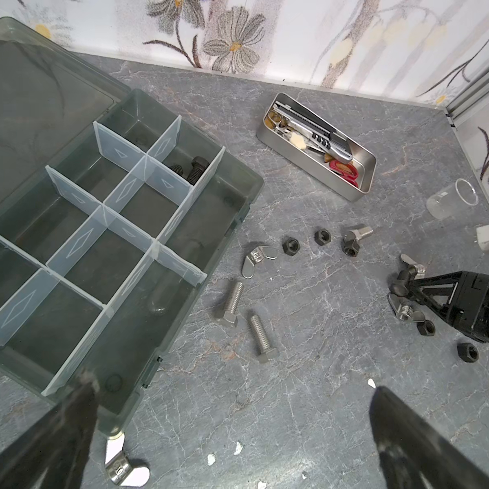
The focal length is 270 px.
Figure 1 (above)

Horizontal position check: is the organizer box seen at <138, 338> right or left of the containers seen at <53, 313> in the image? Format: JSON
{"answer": "right"}
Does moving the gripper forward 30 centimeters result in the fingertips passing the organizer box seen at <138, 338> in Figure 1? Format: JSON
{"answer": true}
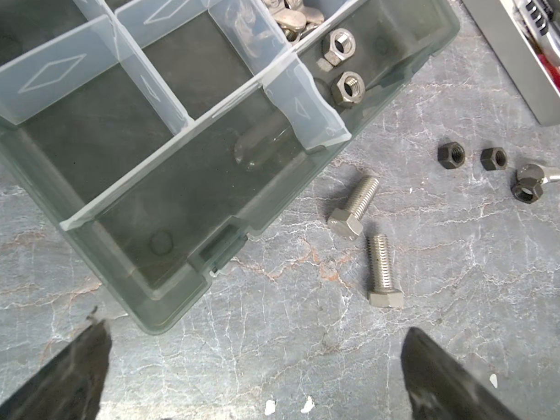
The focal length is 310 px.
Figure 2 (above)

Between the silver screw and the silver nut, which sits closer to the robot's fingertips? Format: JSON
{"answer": "silver screw"}
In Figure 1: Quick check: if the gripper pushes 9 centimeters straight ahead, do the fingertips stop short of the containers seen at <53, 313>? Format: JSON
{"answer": true}
